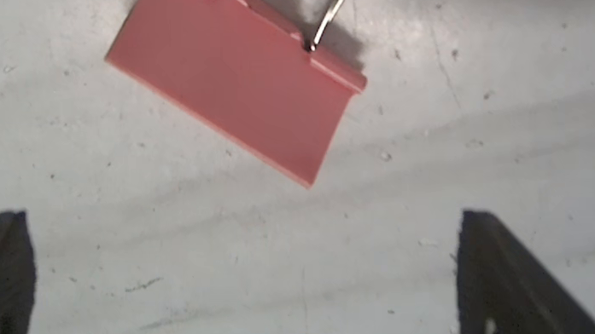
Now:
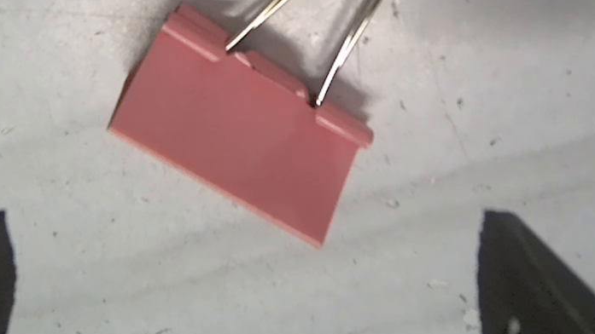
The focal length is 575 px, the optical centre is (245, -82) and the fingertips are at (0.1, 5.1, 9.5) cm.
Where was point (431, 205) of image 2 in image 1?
[423, 159]
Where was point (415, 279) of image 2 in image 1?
[405, 236]
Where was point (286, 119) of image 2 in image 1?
[281, 63]
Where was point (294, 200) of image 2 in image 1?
[286, 146]
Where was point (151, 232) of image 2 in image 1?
[146, 177]
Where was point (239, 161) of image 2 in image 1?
[233, 103]
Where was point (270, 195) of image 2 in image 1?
[262, 139]
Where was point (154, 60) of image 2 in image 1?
out of view
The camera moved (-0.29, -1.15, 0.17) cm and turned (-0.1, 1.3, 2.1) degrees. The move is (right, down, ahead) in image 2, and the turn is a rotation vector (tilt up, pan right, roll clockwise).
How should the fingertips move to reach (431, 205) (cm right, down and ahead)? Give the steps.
Same point in image 1: (423, 159)
Lens distortion: small
Without the rotation = (423, 159) rotated by (0.1, -1.3, -2.1) degrees = (417, 150)
Shift in y = 150 − 205 = -55 px
Pixels from centre = 150 − (-82) = 232 px
Depth = (focal length × move down − pixels from centre × move ahead) ÷ shift = (575 × (-1.15) − 232 × 0.17) ÷ (-55) = (-661.25 − 39.44) ÷ (-55) = -700.69 ÷ (-55) = 12.7 cm
Right of the camera ≈ 4.1 cm
Down from the camera ≈ 5.9 cm
Offset = (right, down, depth) − fingertips = (4.1, 5.9, 12.7) − (0.1, 5.1, 9.5) = (4.0, 0.8, 3.2) cm
Is that point where the fingertips would close? no
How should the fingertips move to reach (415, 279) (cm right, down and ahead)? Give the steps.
Same point in image 1: (405, 236)
Lens distortion: small
Without the rotation = (405, 236) rotated by (0.1, -1.3, -2.1) degrees = (402, 227)
Shift in y = 227 − 279 = -52 px
Pixels from centre = 227 − (-82) = 309 px
Depth = (focal length × move down − pixels from centre × move ahead) ÷ shift = (575 × (-1.15) − 309 × 0.17) ÷ (-52) = (-661.25 − 52.53) ÷ (-52) = -713.78 ÷ (-52) = 13.7 cm
Right of the camera ≈ 4.1 cm
Down from the camera ≈ 8.0 cm
Offset = (right, down, depth) − fingertips = (4.1, 8.0, 13.7) − (0.1, 5.1, 9.5) = (4.0, 2.9, 4.2) cm
Is that point where the fingertips would close? no
